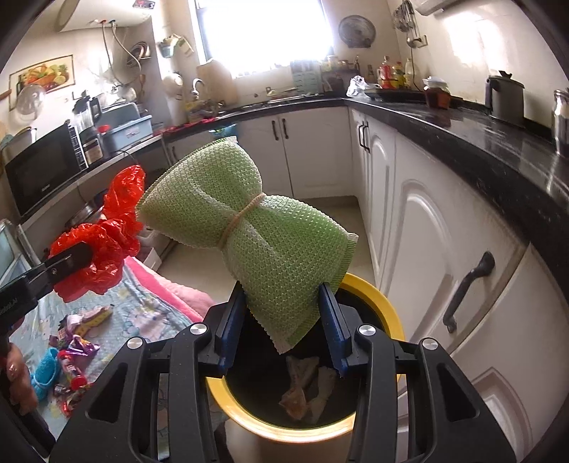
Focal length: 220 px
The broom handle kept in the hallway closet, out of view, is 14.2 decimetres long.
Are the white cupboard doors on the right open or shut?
The white cupboard doors on the right are shut.
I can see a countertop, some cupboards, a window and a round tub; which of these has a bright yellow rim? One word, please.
Tub
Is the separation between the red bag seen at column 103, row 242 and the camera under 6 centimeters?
No
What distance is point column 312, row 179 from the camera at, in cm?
Roughly 137.8 centimeters
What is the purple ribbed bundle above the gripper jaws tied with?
The ribbed bundle is green, not purple, and it has a tan band around its middle.
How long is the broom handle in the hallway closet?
14.2 decimetres
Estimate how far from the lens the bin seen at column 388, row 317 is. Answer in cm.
Roughly 25.9 centimeters
